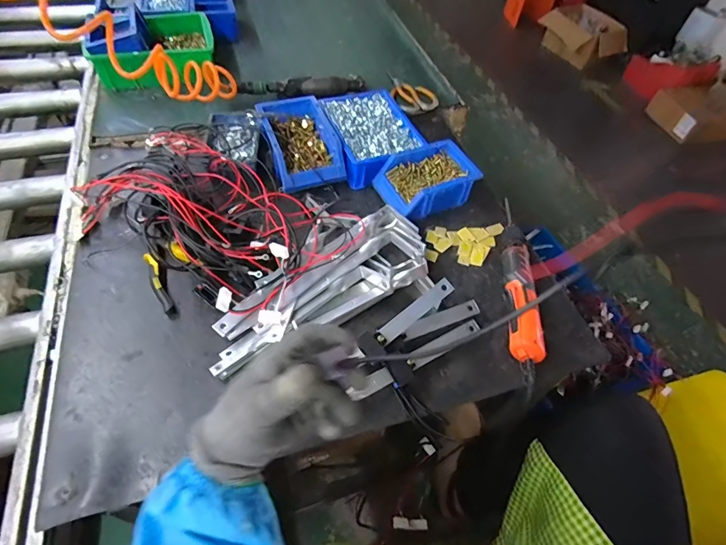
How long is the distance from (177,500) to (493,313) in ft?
1.483

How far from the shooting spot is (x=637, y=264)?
171.2 centimetres

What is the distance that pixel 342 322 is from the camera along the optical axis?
0.562m

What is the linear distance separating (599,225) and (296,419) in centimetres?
195.6

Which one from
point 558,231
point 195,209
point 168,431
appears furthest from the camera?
point 558,231

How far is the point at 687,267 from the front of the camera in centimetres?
173.4

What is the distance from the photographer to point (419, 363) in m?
0.506

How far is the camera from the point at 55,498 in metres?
0.424

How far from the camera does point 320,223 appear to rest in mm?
660

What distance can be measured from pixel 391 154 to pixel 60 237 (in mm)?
548

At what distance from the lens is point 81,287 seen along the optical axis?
57.5 cm

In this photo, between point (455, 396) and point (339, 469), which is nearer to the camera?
point (455, 396)

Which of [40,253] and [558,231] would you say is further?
[558,231]

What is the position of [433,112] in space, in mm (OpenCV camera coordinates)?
(153, -349, 889)

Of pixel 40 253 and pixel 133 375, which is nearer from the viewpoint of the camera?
pixel 133 375

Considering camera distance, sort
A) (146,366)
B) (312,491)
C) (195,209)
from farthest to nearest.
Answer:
(312,491) → (195,209) → (146,366)

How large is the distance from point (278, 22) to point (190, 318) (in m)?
0.911

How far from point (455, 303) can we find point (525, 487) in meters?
0.293

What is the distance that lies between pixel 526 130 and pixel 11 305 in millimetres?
2298

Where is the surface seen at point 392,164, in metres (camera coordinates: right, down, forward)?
(0.051, -0.187, 0.703)

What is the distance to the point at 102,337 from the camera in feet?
1.738

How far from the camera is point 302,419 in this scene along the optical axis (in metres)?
0.347

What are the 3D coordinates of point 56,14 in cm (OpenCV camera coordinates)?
(-90.9, -76.7, 121.2)
